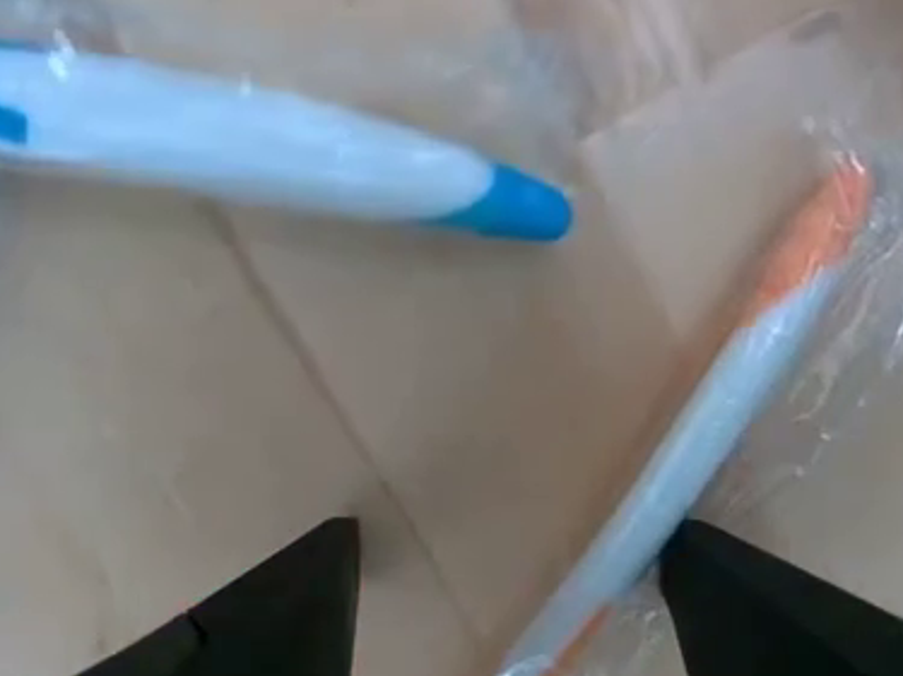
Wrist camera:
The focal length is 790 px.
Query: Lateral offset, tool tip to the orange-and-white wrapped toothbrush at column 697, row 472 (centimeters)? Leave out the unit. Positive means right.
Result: 2.0
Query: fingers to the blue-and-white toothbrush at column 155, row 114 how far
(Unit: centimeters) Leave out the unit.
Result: 7.0
